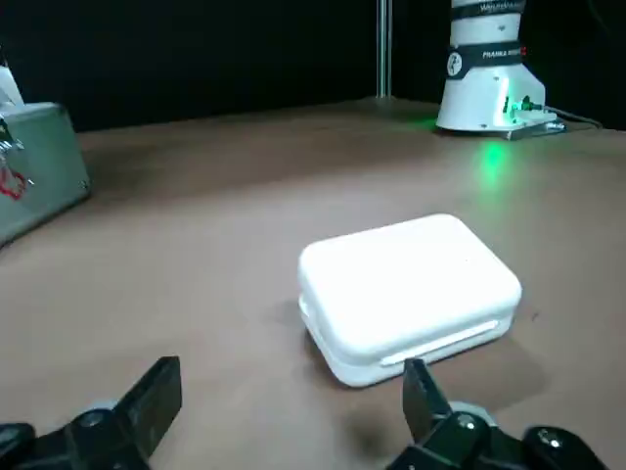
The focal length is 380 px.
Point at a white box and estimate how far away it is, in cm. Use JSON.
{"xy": [396, 293], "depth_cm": 18.7}
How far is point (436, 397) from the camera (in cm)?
11.0
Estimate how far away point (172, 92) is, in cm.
111.5
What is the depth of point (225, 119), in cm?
108.3
